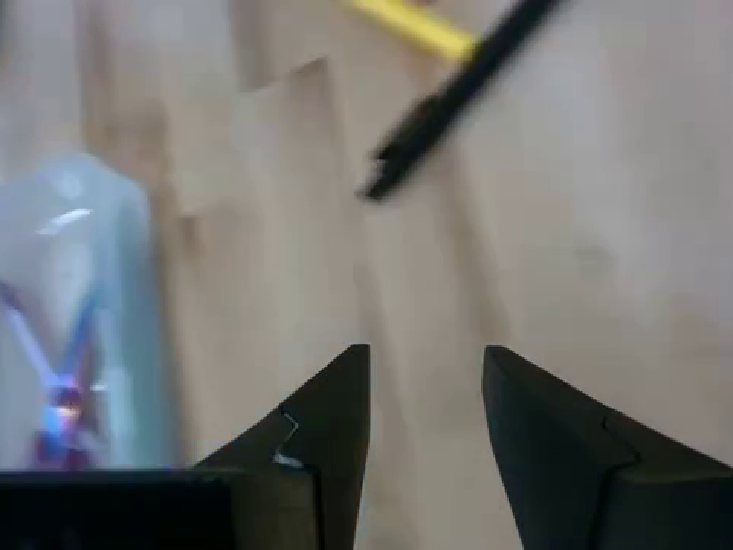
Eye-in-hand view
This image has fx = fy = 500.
How far does the purple-handled scissors sit from the gripper fingertips in inches? A rough figure will do.
Answer:
8
